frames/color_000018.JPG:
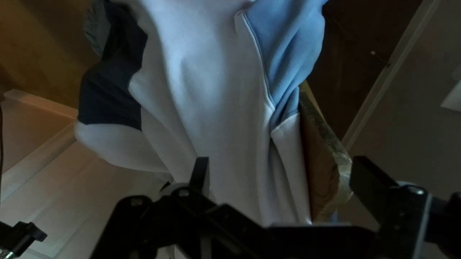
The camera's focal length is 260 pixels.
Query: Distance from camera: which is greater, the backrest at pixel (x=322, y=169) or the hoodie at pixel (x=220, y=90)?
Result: The hoodie
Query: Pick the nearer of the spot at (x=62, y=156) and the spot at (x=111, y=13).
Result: The spot at (x=111, y=13)
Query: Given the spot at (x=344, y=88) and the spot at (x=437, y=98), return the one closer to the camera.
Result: The spot at (x=437, y=98)
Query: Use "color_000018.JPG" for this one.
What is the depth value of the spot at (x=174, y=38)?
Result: Approximately 37.9 cm
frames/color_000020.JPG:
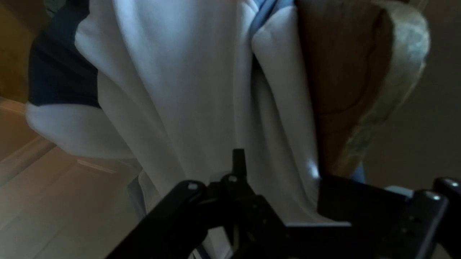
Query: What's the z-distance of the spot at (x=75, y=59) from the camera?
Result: Approximately 41.6 cm
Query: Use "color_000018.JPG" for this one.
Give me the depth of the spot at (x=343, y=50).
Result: Approximately 100.0 cm
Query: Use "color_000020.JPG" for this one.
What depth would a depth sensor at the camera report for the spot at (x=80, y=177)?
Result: Approximately 121.2 cm
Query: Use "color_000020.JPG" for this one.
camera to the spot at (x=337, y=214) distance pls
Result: Approximately 13.5 cm
